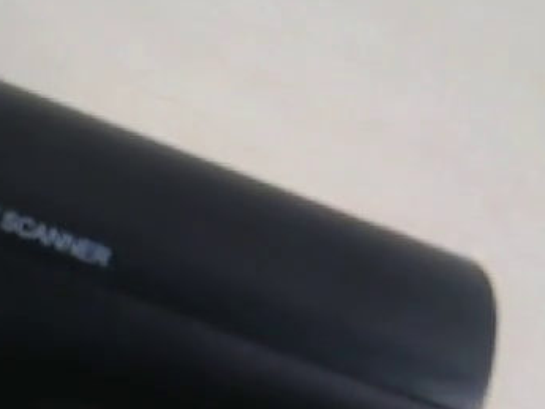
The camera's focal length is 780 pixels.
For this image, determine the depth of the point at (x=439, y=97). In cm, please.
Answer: 23.7 centimetres.
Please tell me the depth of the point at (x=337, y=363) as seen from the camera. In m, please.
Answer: 0.089 metres.
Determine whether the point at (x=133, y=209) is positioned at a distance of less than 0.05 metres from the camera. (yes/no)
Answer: No.
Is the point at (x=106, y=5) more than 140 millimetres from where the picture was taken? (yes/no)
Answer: Yes.
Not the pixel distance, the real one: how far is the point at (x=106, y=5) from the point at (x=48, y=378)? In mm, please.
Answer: 158 millimetres.
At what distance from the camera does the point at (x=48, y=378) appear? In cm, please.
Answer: 8.8 centimetres.
